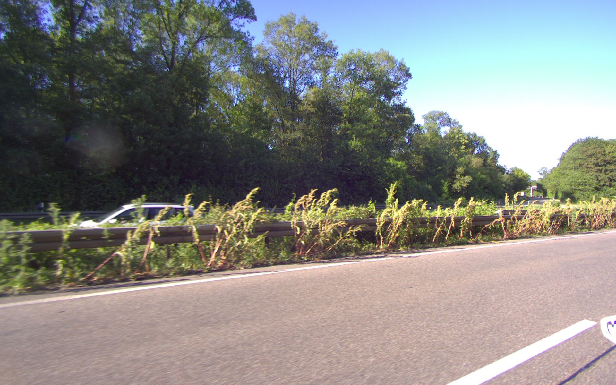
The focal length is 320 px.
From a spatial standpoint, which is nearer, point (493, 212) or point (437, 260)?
point (437, 260)

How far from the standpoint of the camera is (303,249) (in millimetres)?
6680

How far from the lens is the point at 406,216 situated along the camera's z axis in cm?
850

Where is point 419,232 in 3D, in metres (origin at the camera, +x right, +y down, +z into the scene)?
(3.25, 1.07, 9.36)

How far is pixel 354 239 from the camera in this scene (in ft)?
26.1

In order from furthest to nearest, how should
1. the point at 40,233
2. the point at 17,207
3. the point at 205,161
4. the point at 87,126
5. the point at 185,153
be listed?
the point at 185,153 > the point at 205,161 > the point at 87,126 > the point at 17,207 > the point at 40,233

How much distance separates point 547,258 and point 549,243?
7.81 ft

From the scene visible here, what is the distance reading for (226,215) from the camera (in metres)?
6.23

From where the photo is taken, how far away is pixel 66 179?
20923mm

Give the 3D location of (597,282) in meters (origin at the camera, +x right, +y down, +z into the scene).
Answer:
(4.64, 1.36, 5.11)

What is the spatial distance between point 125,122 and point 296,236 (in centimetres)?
2112

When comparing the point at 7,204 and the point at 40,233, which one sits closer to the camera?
the point at 40,233

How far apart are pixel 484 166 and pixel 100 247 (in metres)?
87.6

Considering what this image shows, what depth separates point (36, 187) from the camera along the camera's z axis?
1981cm

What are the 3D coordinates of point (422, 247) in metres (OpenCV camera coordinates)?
(2.71, 1.23, 7.62)

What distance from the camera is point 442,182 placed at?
58070 mm

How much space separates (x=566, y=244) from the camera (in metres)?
8.52

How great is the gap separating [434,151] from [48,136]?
72.1m

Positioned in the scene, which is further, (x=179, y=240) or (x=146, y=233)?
(x=179, y=240)

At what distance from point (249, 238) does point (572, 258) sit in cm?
712

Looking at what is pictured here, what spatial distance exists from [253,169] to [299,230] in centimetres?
2336

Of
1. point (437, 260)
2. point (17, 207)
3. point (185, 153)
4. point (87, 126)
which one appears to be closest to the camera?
point (437, 260)

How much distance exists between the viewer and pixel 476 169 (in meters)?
70.8
